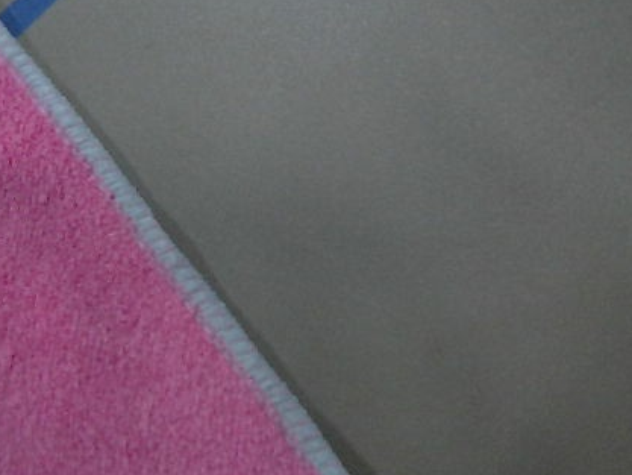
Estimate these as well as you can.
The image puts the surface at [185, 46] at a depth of 18.6 cm.
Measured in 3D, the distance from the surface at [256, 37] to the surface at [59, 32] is 5.9 cm.
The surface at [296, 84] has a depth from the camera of 17.8 cm.
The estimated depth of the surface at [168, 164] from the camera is 18.3 cm.
